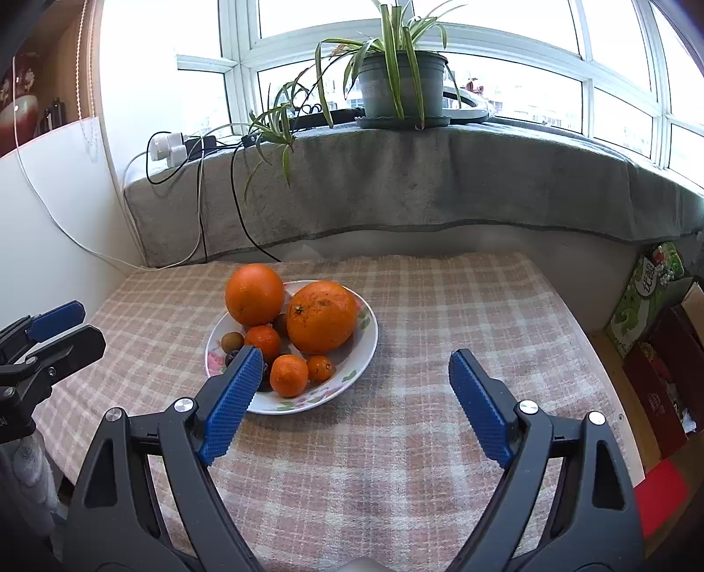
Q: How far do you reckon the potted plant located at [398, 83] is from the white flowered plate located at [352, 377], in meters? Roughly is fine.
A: They're about 0.33 m apart.
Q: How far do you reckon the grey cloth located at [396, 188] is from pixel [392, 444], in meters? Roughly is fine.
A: They're about 0.31 m apart.
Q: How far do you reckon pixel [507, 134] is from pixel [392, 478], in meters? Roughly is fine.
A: They're about 0.43 m apart.
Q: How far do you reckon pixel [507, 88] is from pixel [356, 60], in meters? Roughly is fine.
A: They're about 1.03 m apart.
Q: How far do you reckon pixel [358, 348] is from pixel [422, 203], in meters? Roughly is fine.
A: They're about 0.22 m apart.
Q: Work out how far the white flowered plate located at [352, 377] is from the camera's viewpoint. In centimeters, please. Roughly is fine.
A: Somewhere near 21 cm.
